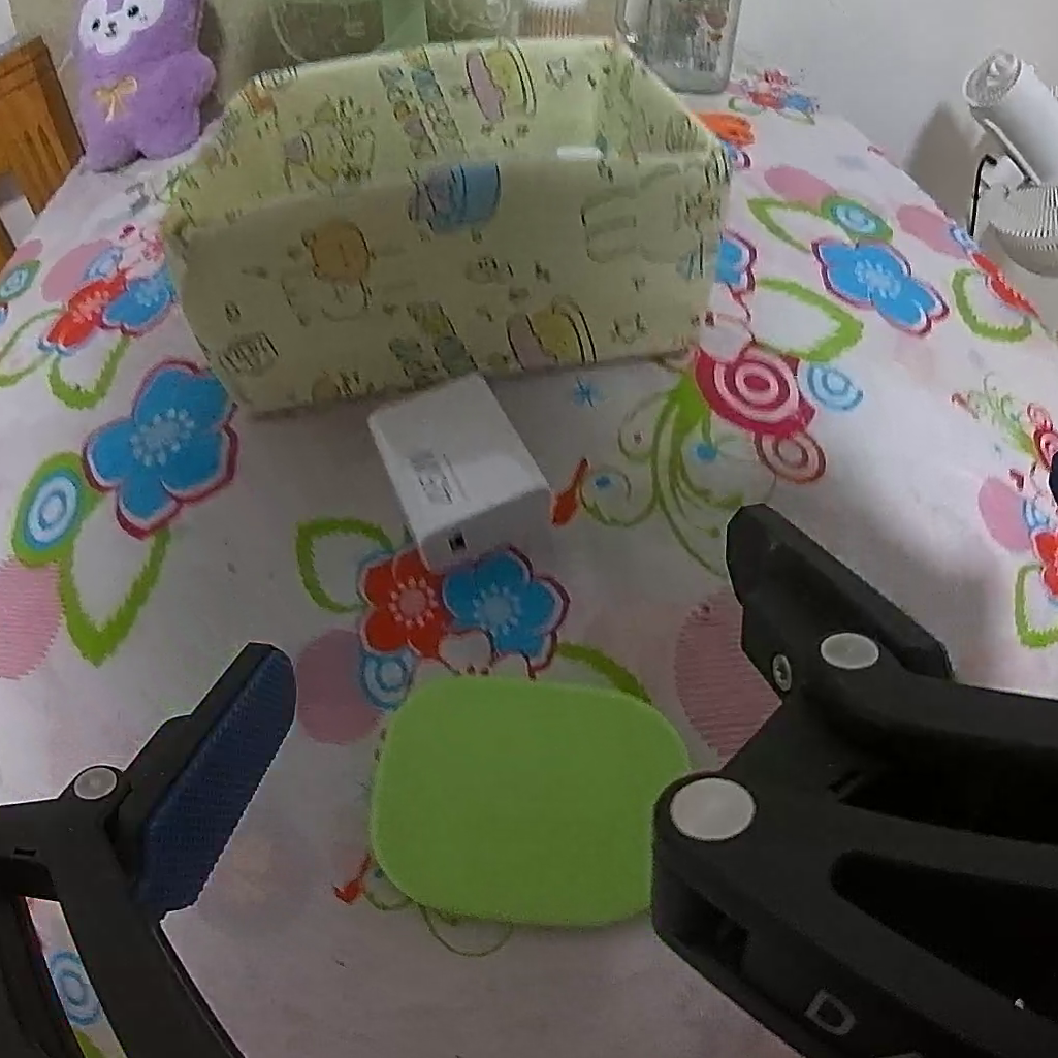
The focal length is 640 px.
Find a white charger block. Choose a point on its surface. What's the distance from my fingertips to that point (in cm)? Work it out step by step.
Where the fingertips would meet: at (552, 633), depth ~ 13.1 cm
White charger block: at (459, 470), depth ~ 20.4 cm
Forward = object depth - fingertip depth = 20.4 - 13.1 = 7.3 cm
Right of the fingertips ~ -3.0 cm
Down from the fingertips ~ -3.4 cm
Distance = sqrt(forward**2 + right**2 + down**2) = sqrt(7.3**2 + (-3.0)**2 + (-3.4)**2) = 8.6 cm
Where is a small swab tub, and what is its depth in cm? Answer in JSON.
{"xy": [552, 10], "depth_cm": 43.4}
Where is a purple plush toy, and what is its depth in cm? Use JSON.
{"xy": [139, 46], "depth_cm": 34.0}
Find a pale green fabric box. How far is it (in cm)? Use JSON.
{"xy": [444, 263], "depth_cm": 20.0}
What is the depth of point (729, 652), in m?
0.195
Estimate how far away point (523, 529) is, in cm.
21.5
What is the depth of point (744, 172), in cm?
37.6
